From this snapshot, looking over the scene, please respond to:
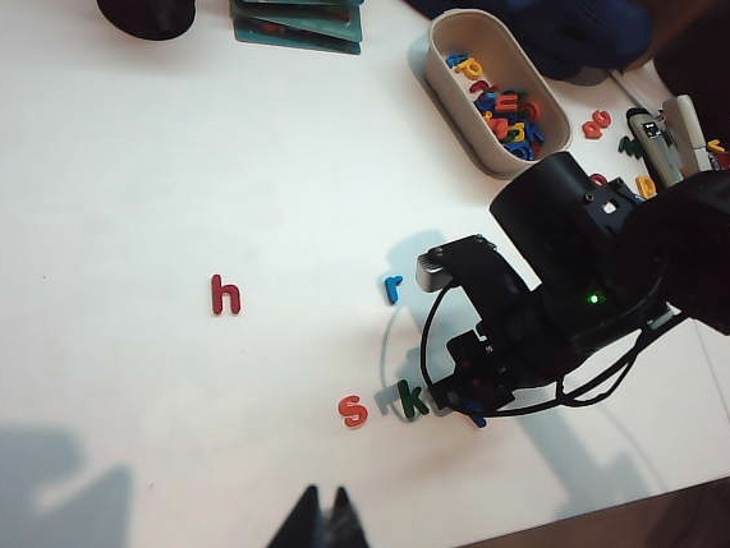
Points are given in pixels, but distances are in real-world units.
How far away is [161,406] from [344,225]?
21.6 cm

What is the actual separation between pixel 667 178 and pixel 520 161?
0.24 m

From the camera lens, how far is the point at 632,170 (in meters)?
0.69

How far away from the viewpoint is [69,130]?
47.0 cm

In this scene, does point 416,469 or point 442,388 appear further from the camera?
point 416,469

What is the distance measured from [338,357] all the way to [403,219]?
0.504 ft

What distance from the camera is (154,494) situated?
39.6 cm

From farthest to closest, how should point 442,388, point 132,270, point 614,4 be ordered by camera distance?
point 614,4
point 132,270
point 442,388

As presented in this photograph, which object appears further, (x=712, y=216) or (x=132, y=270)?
(x=132, y=270)

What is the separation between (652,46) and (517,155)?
0.28m

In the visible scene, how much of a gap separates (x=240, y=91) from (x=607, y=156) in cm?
43.2

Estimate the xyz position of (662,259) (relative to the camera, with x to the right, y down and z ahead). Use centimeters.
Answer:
(14.5, -0.7, 27.9)

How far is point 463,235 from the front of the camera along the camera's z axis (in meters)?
0.57

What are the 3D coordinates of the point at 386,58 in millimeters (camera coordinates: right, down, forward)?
(23, -230, 621)

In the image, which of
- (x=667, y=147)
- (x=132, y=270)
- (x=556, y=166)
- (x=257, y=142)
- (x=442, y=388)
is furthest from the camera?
(x=667, y=147)

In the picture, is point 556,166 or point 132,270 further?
point 132,270

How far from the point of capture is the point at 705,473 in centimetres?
56.3

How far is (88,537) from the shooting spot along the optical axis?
375 mm

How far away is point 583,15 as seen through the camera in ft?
2.06

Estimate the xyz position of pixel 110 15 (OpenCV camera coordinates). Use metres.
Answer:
(-0.221, -0.225, 0.516)

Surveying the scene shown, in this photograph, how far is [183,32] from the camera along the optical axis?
0.54 metres

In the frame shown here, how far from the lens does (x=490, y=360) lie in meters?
0.41

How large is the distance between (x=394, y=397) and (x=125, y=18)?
401 mm
